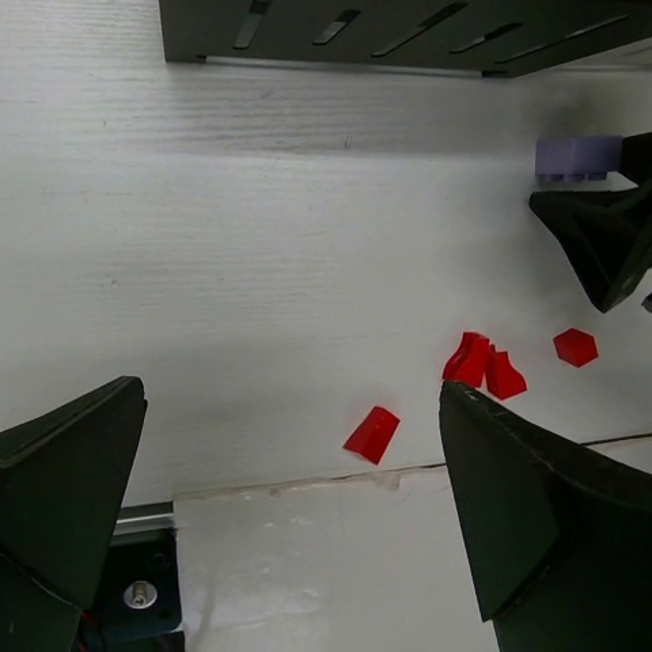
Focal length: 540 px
To be in the horizontal centre of the wrist-camera image, the red lego located at (576,345) would need to be nudged to the left.
In the image, the sideways direction toward the lilac purple lego located at (587,156) for the gripper is right.
Vertical direction in the photo, the lilac purple lego located at (587,156) to the red lego located at (576,345): down.
